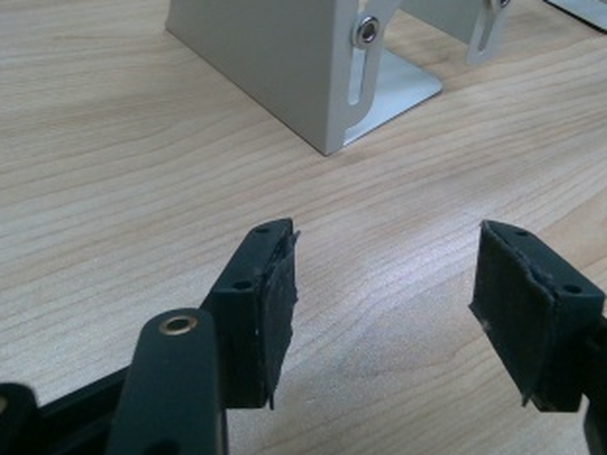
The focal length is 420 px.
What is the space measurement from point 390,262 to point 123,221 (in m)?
0.095

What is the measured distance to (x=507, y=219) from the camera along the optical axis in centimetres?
15.8

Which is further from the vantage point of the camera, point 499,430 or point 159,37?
point 159,37

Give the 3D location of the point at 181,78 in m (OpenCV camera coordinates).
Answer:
(-0.059, -0.073, 0.212)

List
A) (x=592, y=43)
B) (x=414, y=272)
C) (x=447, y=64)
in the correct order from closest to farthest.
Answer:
(x=414, y=272), (x=447, y=64), (x=592, y=43)

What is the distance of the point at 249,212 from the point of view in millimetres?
159

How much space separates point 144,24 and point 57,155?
0.365 ft

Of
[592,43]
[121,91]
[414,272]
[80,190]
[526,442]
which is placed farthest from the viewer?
[592,43]

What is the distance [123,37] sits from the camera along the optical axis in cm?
23.6

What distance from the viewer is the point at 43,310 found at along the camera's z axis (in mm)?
133

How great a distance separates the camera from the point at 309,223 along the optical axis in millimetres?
156

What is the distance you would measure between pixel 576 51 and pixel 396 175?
177 millimetres

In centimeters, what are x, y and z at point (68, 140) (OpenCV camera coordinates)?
(-9.5, -3.6, 18.2)

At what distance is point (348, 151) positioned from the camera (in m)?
0.182

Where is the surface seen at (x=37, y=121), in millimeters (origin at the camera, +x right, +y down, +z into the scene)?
(-111, -45, 189)

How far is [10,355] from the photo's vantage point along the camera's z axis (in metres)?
0.124

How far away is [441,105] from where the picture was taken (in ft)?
0.676

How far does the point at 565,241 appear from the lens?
0.152m

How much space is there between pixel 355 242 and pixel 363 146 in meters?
0.054

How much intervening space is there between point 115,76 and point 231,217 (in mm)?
109

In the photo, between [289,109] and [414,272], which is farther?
[289,109]

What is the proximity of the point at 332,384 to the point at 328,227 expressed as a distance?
0.057m

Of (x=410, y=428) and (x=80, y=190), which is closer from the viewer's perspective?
(x=410, y=428)
